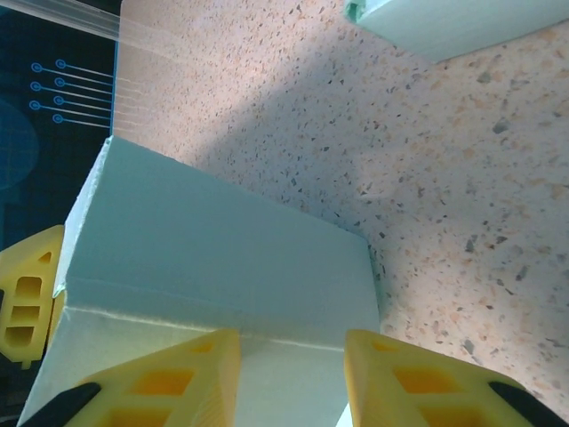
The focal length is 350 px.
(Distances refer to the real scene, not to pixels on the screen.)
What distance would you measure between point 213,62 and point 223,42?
0.020 metres

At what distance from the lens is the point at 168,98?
0.382m

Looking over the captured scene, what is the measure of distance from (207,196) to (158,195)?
15 mm

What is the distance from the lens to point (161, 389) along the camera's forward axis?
0.237 feet

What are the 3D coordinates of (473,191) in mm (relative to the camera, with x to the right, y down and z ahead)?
(59, -8, 109)

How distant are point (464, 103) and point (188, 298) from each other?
4.08 inches

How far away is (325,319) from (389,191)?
0.188 feet

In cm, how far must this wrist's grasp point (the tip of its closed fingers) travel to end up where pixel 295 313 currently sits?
1.1

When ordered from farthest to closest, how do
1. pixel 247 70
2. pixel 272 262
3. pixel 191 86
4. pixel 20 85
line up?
1. pixel 20 85
2. pixel 191 86
3. pixel 247 70
4. pixel 272 262

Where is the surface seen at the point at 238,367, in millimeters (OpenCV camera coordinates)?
(-13, 42, 96)

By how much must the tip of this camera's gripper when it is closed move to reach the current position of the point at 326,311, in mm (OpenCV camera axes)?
(12, -5, 17)

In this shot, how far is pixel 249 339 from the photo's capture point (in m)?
0.091

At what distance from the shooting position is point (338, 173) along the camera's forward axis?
16.0cm

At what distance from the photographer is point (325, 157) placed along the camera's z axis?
167 mm

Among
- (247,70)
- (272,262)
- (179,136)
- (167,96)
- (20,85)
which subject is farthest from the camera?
(20,85)

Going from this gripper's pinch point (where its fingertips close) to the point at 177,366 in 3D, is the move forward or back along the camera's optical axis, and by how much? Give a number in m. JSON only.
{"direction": "back", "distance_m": 0.022}

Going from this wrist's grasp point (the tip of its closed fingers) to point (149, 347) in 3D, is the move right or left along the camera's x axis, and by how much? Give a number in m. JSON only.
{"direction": "left", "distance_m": 0.033}

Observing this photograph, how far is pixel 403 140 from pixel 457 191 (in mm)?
30

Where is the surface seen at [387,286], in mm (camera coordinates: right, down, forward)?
(39, 27, 134)

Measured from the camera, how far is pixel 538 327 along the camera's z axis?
0.306 ft

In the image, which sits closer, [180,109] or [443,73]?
[443,73]

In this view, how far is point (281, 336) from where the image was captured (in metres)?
0.096

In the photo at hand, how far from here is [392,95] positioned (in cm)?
13.7

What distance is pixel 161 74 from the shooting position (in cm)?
41.0

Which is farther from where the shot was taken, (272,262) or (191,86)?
(191,86)

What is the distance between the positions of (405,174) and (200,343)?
93 millimetres

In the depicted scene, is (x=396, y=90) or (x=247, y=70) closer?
(x=396, y=90)
